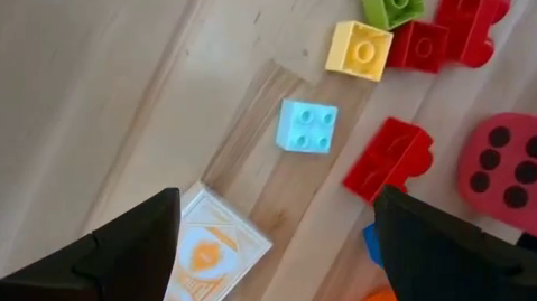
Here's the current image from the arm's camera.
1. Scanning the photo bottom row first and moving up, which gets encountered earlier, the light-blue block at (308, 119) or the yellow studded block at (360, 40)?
the light-blue block
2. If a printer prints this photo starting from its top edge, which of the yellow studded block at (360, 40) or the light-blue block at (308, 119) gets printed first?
the yellow studded block
